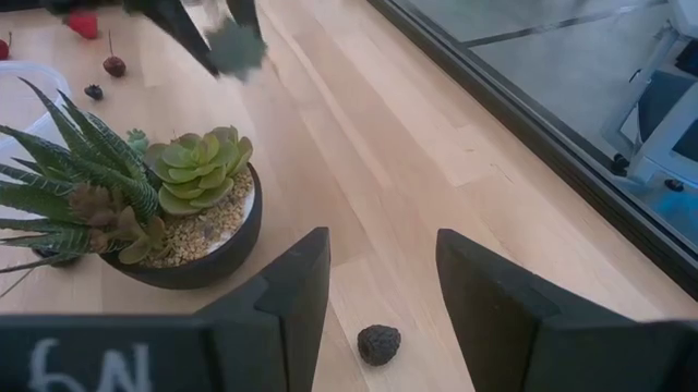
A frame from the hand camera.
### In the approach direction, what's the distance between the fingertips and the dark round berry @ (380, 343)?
I'd say 2.8 in.

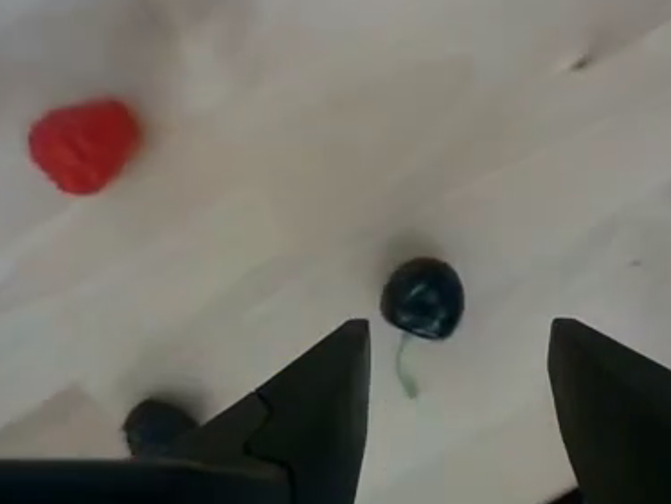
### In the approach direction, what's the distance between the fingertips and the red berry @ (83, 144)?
I'd say 2.5 in.

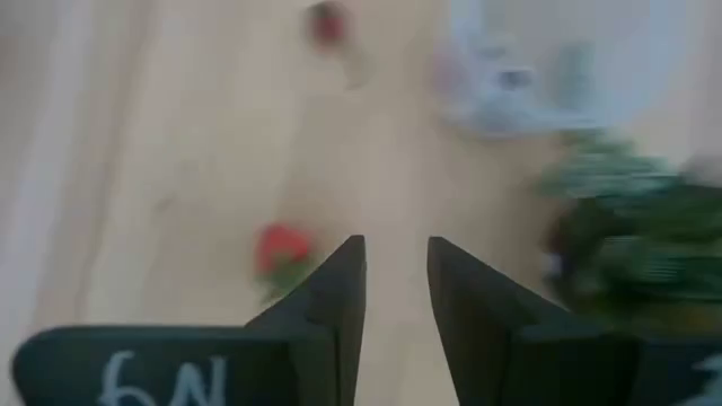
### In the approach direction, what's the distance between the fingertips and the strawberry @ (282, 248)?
I'd say 3.8 in.

